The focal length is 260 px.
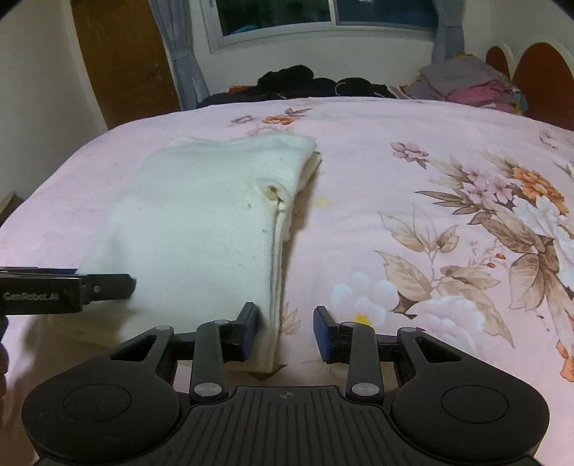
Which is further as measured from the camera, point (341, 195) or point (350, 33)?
point (350, 33)

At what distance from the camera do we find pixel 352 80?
1.03m

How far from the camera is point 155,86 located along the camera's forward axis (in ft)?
5.41

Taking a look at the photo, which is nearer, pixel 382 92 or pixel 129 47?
pixel 382 92

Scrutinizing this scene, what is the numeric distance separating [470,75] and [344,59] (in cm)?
86.3

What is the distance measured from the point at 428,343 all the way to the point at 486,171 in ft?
0.88

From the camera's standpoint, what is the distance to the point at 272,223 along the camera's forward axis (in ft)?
0.53

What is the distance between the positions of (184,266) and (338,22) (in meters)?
1.96

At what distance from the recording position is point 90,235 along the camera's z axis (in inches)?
9.18

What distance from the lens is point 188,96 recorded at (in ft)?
5.19

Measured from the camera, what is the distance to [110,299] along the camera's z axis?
145mm

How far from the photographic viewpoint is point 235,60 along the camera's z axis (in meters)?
1.53

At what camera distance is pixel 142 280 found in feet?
0.53

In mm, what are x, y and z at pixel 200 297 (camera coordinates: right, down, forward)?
(-50, 29, 149)

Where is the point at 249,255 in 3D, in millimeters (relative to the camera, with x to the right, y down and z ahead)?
(-21, 5, 153)

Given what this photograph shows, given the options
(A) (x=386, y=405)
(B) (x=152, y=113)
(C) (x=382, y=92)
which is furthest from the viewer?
(B) (x=152, y=113)

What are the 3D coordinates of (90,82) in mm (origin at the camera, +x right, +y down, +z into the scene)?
(-1747, -1474, 1564)

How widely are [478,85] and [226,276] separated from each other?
60.35 inches

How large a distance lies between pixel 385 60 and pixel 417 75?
25.9 centimetres

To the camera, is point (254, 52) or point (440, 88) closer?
point (440, 88)

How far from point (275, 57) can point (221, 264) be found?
1891 millimetres

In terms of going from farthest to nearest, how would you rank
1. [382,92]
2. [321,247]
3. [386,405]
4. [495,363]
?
[382,92], [321,247], [495,363], [386,405]

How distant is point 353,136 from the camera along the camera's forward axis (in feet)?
1.00
